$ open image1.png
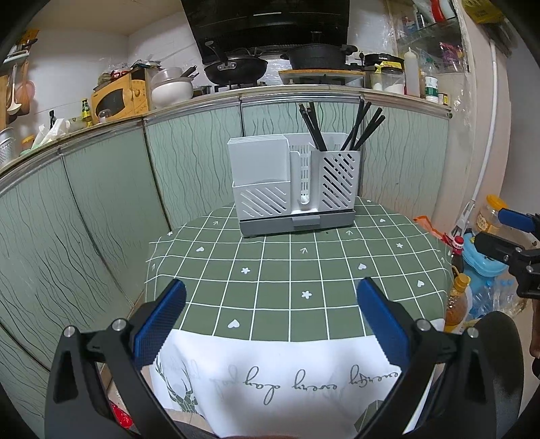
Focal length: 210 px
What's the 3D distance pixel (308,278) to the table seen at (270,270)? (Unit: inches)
2.5 inches
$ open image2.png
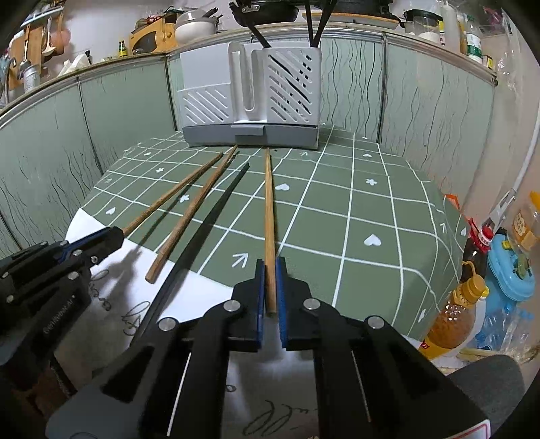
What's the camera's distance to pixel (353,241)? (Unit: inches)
6.2 inches
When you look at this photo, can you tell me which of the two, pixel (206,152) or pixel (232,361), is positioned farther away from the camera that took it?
pixel (206,152)
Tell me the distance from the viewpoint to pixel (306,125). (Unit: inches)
11.4 inches
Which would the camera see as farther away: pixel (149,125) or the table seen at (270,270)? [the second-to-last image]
pixel (149,125)
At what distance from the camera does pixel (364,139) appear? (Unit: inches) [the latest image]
14.5 inches
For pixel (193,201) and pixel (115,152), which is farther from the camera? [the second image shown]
pixel (115,152)
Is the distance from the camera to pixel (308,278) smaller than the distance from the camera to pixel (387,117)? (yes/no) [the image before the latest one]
yes
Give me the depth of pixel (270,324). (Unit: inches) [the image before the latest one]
9.7 inches
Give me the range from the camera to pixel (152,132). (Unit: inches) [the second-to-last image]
28.9 inches
